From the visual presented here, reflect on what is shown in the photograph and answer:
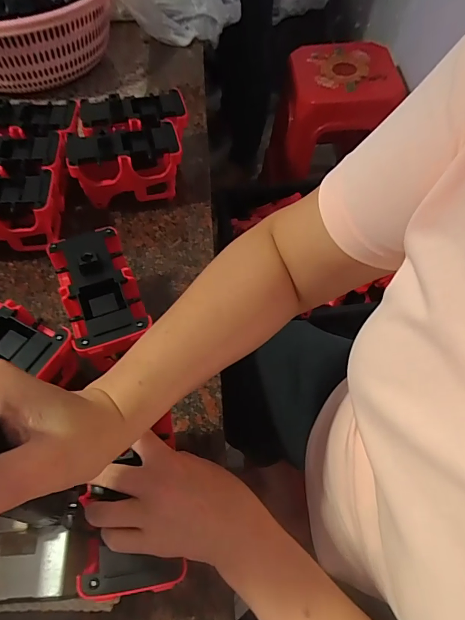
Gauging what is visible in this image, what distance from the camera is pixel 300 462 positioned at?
57.4 cm

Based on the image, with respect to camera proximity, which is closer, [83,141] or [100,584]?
[100,584]

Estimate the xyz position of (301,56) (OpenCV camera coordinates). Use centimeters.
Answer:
(19.9, -75.0, 127.9)

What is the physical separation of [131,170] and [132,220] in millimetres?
74

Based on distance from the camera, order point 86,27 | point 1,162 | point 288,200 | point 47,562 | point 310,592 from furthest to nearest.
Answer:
point 288,200, point 86,27, point 1,162, point 47,562, point 310,592

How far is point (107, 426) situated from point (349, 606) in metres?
0.199

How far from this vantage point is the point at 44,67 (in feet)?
2.376

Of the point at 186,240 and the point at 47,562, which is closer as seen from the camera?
the point at 47,562

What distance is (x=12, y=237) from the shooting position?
0.512 meters

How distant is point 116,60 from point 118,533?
3.051 feet

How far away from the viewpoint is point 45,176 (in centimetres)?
51.8

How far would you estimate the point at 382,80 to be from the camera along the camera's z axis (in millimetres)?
1199

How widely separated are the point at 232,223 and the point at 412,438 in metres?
0.917

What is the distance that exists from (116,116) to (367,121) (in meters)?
0.836

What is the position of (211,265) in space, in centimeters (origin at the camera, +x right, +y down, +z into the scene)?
(-1.9, -3.4, 32.5)

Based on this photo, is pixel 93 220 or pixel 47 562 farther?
pixel 93 220

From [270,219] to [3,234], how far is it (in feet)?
1.221

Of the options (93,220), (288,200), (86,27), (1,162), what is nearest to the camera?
(1,162)

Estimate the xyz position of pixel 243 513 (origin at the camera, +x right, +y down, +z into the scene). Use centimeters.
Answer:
(0.8, 15.0, 27.1)

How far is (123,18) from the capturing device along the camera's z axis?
941mm

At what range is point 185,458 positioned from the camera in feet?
0.963

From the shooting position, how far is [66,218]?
621 mm

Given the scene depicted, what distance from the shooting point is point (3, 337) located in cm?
37.9
